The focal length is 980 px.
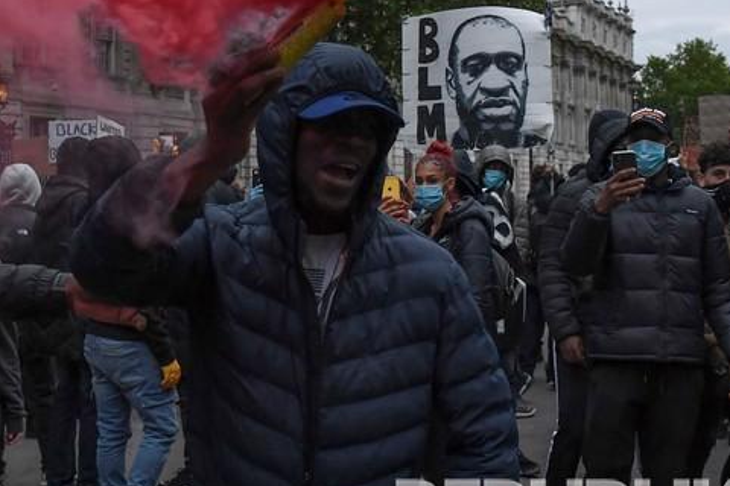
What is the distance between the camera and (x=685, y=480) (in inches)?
185

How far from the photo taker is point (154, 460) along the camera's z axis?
209 inches

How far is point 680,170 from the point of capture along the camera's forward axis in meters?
4.62

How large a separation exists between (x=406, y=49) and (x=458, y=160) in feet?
16.0

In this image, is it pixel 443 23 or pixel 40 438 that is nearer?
pixel 40 438

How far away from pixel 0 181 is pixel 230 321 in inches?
32.4

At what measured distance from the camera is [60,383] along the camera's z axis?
19.7 feet

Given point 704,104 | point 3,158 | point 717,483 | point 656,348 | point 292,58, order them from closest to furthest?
1. point 292,58
2. point 3,158
3. point 656,348
4. point 717,483
5. point 704,104

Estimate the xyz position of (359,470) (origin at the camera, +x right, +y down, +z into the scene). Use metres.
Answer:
(-0.01, 0.51, 2.22)

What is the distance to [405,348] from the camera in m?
2.30

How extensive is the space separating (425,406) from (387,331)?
21cm

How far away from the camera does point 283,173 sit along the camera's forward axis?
218cm

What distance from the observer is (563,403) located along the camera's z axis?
16.9ft

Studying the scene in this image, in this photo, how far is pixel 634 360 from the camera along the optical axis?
4412 mm

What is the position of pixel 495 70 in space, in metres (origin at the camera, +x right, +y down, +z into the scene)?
(1.30, -1.73, 9.78)

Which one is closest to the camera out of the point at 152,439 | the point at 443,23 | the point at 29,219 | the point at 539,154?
the point at 29,219

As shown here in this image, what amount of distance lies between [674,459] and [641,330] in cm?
62

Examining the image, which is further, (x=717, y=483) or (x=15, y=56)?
(x=717, y=483)

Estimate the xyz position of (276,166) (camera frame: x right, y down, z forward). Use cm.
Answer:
(-20, -17, 217)

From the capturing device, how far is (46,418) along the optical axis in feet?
21.1

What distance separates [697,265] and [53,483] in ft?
13.2

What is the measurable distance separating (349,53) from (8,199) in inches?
55.9

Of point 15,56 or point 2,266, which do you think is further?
point 2,266
